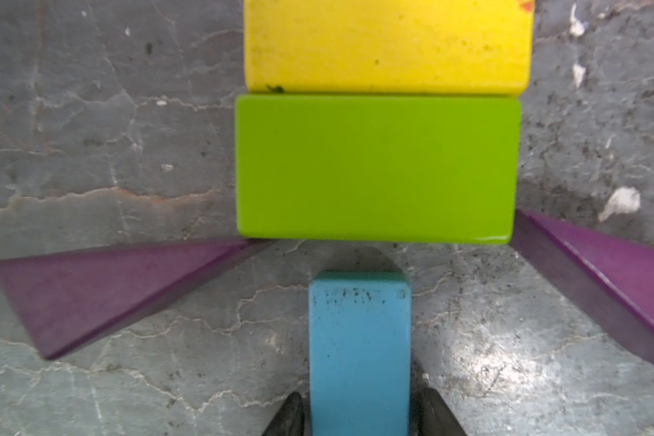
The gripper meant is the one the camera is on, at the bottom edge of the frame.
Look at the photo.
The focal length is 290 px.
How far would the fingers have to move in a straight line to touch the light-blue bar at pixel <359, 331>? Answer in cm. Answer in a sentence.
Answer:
The Euclidean distance from the gripper fingertips to the light-blue bar at pixel <359, 331> is 3.2 cm.
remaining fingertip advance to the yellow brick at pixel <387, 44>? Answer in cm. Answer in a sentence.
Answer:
For the fingertips to be even with the yellow brick at pixel <387, 44>, the arm must advance 0.8 cm.
